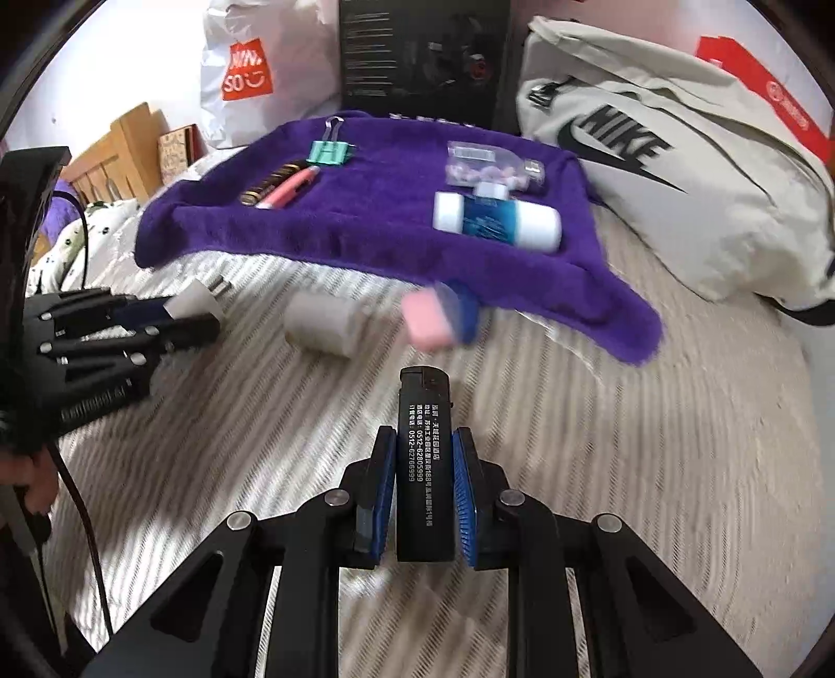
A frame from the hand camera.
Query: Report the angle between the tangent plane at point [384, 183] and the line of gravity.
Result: Approx. 89 degrees
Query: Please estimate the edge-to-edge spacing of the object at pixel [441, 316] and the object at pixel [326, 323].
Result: Approx. 0.7 inches
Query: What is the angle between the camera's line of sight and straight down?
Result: Approx. 36 degrees
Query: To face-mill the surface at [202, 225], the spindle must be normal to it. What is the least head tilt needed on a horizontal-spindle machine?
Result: Approx. 8 degrees
